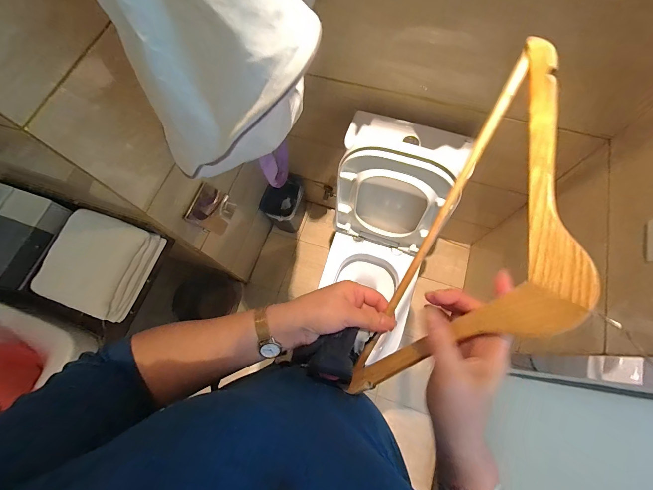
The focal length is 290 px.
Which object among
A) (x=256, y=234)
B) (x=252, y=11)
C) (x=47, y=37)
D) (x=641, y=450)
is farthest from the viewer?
(x=256, y=234)

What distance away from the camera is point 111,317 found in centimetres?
77.2

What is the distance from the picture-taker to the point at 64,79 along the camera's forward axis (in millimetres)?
505

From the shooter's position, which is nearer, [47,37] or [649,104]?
[47,37]

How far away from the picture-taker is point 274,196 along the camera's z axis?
4.759 ft

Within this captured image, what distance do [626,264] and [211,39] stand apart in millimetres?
808

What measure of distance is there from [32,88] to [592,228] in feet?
3.754

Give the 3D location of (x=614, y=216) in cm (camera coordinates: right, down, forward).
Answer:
(63.9, -6.2, 64.7)

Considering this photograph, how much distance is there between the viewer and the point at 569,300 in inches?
9.10

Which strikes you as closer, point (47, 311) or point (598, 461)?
point (598, 461)

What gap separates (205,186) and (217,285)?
23.02 inches

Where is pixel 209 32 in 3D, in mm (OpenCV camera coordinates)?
(-95, -172, 237)

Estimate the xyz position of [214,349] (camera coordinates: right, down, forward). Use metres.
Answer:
(-0.127, 0.119, 0.332)

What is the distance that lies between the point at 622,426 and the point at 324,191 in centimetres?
123.9

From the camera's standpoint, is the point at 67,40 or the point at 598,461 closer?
the point at 67,40

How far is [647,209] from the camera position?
1.898 feet

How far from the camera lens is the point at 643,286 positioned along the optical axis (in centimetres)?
54.3

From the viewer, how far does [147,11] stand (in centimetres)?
23.7

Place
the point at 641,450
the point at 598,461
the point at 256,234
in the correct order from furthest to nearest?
the point at 256,234 → the point at 598,461 → the point at 641,450

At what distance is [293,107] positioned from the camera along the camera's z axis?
468 mm

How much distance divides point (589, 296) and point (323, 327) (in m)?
0.237

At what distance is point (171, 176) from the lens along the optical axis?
2.565 feet

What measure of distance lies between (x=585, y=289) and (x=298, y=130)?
1255 mm
